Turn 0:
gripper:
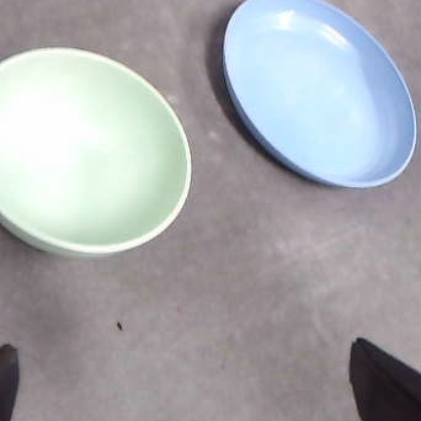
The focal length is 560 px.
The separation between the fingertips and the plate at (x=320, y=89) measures forty-five centimetres.
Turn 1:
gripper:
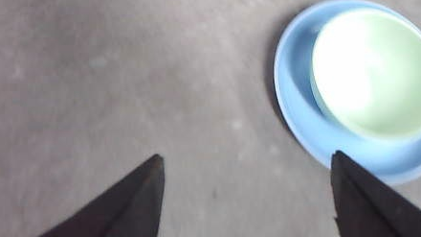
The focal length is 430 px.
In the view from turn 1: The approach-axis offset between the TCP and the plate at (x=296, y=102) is thirty centimetres.
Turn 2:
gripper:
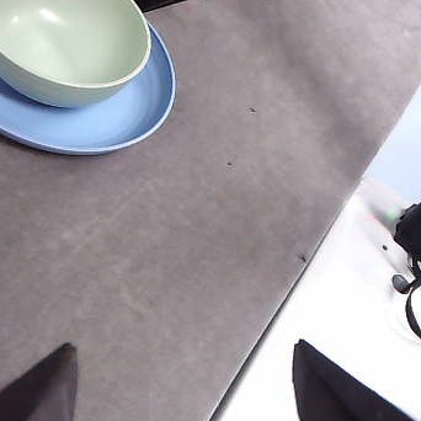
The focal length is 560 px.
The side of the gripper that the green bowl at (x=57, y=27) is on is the left.
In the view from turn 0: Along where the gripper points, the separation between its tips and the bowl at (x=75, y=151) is twenty-seven centimetres.
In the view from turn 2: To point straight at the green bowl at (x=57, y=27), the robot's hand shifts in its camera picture up.
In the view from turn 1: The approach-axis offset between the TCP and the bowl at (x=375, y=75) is thirty-four centimetres.
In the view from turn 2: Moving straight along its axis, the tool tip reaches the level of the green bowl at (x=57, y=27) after forty-one centimetres.
